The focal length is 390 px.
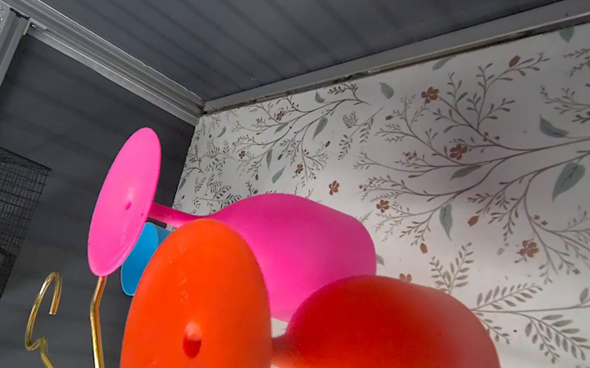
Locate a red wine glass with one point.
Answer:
[388,363]

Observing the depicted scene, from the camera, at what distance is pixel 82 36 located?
663mm

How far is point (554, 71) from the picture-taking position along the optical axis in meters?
0.391

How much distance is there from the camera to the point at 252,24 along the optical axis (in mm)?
560

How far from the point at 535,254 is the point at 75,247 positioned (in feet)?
2.264

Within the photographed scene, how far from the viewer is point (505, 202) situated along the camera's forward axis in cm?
38.2

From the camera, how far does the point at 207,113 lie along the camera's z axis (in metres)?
0.816

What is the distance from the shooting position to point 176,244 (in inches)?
5.49

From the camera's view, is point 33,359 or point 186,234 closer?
point 186,234

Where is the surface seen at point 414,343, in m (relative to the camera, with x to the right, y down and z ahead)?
(0.047, 0.061, 0.174)

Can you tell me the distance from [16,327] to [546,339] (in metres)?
0.733

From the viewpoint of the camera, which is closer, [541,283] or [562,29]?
[541,283]

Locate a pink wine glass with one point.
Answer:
(289,241)

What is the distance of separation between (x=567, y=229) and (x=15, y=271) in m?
0.746

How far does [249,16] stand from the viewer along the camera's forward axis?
54.5cm

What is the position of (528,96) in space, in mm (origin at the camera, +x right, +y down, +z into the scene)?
(205, -75, 398)

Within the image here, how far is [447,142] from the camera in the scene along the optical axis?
0.435 meters

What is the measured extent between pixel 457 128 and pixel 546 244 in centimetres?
13.2

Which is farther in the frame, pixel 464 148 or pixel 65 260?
pixel 65 260
